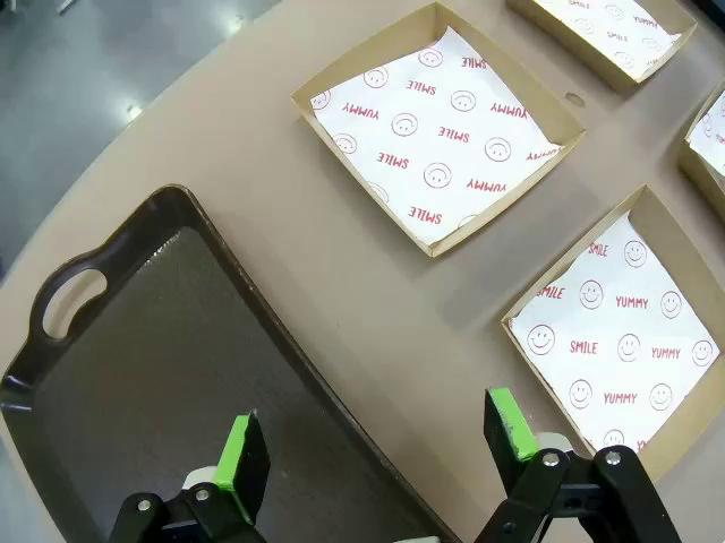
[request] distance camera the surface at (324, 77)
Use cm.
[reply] The surface at (324, 77) is at a depth of 25.7 cm.
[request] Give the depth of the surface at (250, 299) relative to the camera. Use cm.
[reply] The camera is separated from the surface at (250, 299) by 25.3 cm.
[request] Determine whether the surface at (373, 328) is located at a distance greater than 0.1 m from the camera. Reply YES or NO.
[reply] YES
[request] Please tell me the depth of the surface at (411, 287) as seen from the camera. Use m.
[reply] In camera coordinates, the surface at (411, 287) has a depth of 0.245 m.
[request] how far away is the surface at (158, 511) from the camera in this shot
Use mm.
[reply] The surface at (158, 511) has a depth from the camera of 80 mm.
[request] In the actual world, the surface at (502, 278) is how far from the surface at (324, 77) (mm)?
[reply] The direct distance between the surface at (502, 278) and the surface at (324, 77) works out to 177 mm.
